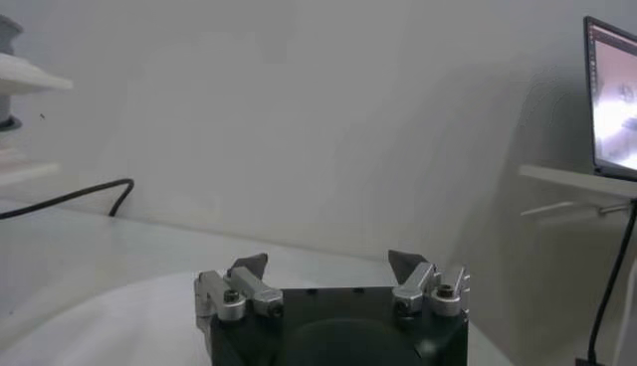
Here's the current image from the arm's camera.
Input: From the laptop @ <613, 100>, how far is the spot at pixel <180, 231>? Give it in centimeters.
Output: Approx. 70.0 centimeters.
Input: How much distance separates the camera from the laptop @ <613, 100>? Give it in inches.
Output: Approx. 19.8 inches.
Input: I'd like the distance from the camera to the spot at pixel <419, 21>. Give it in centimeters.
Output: Approx. 53.0 centimeters.
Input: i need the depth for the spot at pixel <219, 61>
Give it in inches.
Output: Approx. 19.0 inches.
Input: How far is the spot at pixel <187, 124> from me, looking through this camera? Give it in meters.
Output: Approx. 0.493 meters.
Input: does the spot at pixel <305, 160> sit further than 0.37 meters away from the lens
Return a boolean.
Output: True
